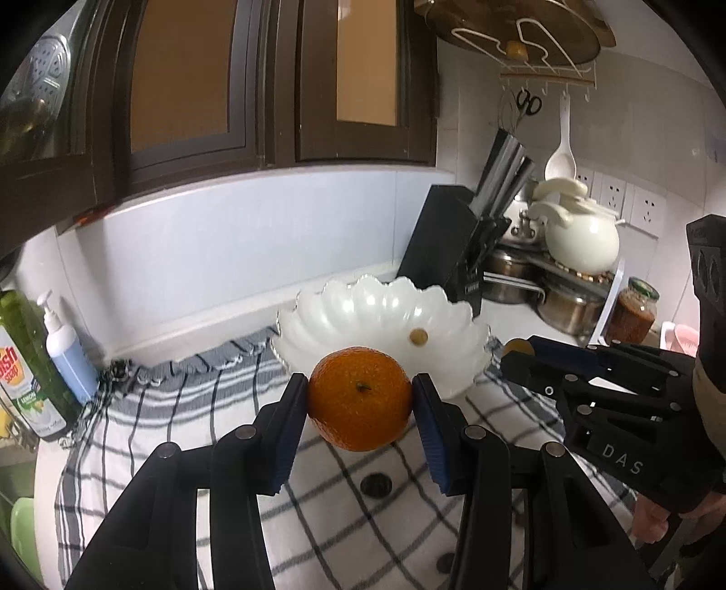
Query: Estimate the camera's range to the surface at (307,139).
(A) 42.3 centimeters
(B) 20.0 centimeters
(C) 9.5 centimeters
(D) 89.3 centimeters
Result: A
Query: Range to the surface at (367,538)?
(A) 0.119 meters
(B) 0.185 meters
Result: B
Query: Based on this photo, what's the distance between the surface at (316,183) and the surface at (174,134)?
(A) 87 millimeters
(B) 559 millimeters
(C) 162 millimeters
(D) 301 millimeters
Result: D
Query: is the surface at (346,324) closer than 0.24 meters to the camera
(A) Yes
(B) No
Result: B
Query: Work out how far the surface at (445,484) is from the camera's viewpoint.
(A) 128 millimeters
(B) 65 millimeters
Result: B
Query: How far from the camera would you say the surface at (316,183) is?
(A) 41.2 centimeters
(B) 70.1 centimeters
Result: A
